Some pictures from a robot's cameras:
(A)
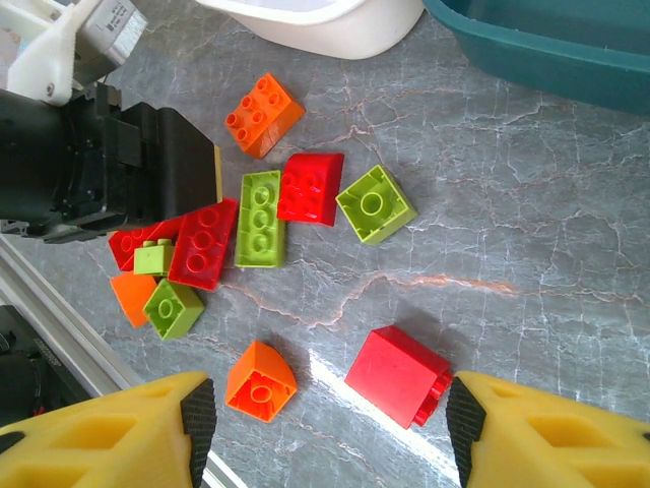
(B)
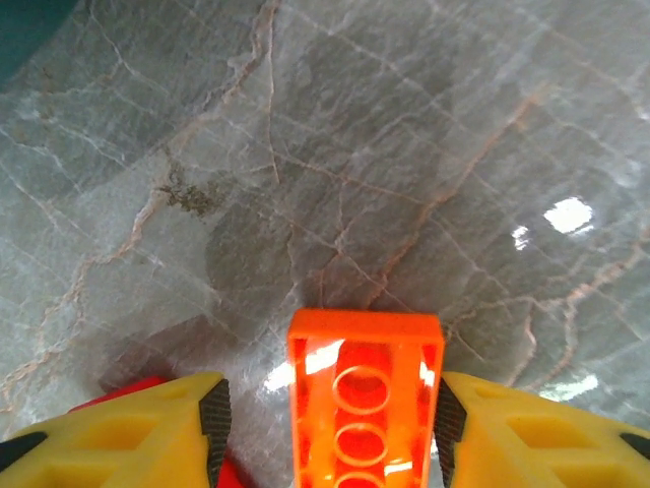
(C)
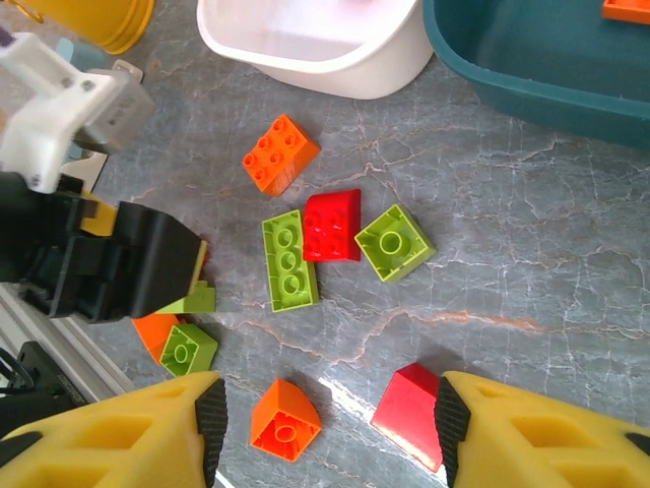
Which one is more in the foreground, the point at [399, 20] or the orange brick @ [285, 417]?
the point at [399, 20]

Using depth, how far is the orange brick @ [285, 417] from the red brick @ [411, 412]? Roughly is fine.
9cm

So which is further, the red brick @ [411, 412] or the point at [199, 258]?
the point at [199, 258]

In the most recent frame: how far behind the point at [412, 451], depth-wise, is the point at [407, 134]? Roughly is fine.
6cm

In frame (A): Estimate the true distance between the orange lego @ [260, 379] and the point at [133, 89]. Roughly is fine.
29cm

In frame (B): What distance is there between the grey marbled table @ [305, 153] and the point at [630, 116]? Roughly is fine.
6cm

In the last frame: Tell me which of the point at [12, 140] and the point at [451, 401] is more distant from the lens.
the point at [12, 140]

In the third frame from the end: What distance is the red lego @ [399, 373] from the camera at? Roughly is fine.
19cm

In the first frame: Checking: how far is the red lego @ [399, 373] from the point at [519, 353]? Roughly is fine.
6cm

